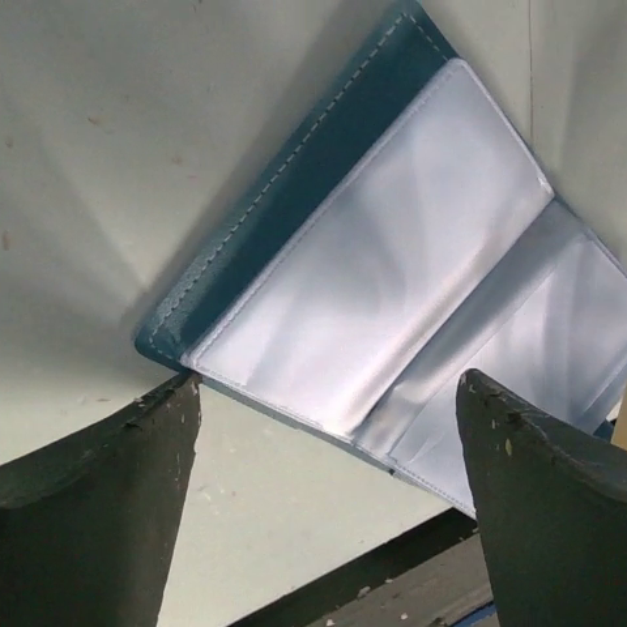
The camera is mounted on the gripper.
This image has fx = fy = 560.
Query: is the wallet right of your jaws? Format: JSON
Result: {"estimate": true}
Query: If the gripper moves 1 centimeter forward, will its fingertips undershoot the wallet? Format: JSON
Result: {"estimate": true}
